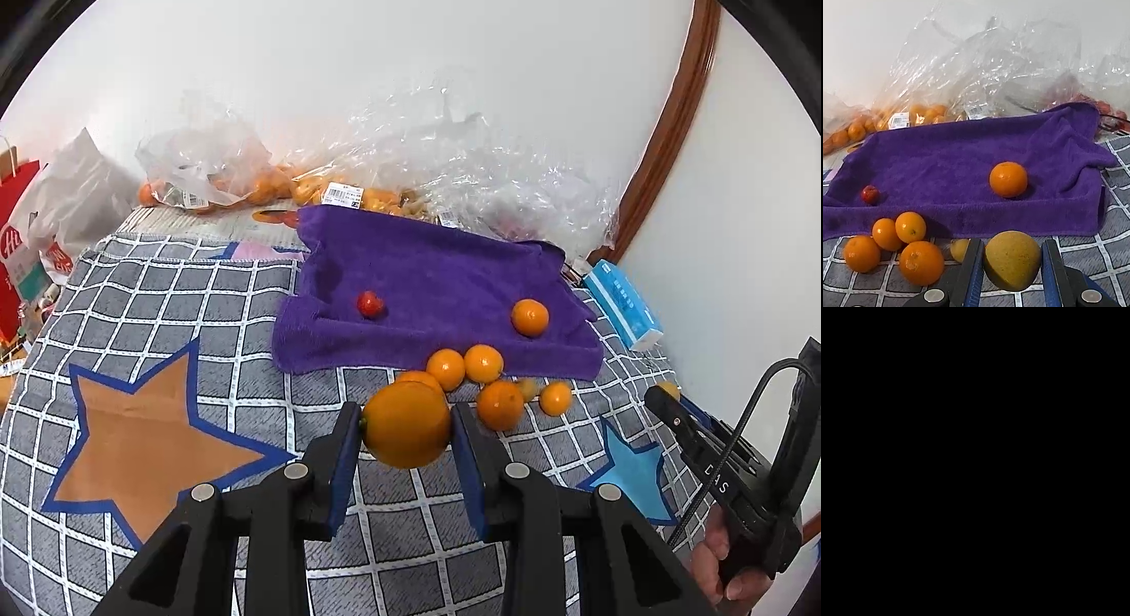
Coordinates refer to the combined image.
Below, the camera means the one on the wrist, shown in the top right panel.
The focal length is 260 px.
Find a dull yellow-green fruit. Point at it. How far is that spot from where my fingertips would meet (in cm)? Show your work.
Where the fingertips would meet: at (1015, 252), depth ≈ 12.9 cm
Dull yellow-green fruit: at (1012, 260), depth ≈ 10.3 cm
Ahead = object depth - fingertip depth = 10.3 - 12.9 = -2.6 cm
Right of the fingertips ≈ -0.1 cm
Down from the fingertips ≈ -0.4 cm
Total distance = √(ahead² + right² + down²) = √((-2.6)² + (-0.1)² + (-0.4)²) = 2.6 cm
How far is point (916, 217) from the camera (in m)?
0.232
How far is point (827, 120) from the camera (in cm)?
40.3
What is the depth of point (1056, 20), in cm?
45.7
